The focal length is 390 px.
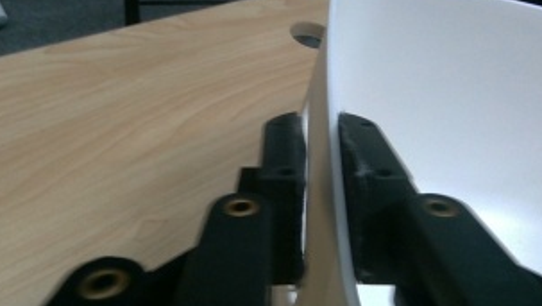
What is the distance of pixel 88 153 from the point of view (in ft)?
0.845

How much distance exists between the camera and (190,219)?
24.0 cm

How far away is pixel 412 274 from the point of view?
0.234ft

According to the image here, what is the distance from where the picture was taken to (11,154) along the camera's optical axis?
0.247m

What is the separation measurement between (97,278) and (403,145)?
0.745 ft

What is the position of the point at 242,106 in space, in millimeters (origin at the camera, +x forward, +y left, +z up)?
(312, 23, 38)

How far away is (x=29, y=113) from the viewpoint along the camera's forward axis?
10.62 inches

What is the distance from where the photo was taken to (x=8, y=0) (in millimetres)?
1320

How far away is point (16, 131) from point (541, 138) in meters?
0.351

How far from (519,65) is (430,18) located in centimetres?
6.8

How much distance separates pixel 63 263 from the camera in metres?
0.210

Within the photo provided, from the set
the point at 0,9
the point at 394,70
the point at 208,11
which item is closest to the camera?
the point at 394,70

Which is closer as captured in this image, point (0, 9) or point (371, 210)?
point (371, 210)

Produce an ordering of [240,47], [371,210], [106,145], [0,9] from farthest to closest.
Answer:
1. [0,9]
2. [240,47]
3. [106,145]
4. [371,210]

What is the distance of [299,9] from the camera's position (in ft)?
1.410

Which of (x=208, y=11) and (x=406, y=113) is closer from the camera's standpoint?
(x=406, y=113)

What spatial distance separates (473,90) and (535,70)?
0.127 ft

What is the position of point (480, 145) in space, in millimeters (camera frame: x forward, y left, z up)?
(262, -144, 5)

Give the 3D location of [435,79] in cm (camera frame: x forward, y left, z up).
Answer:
(23.8, -10.3, 4.6)

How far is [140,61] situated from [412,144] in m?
0.226

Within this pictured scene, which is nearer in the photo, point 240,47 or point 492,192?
point 492,192

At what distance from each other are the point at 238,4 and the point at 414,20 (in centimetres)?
24.4

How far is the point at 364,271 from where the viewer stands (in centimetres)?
8.1
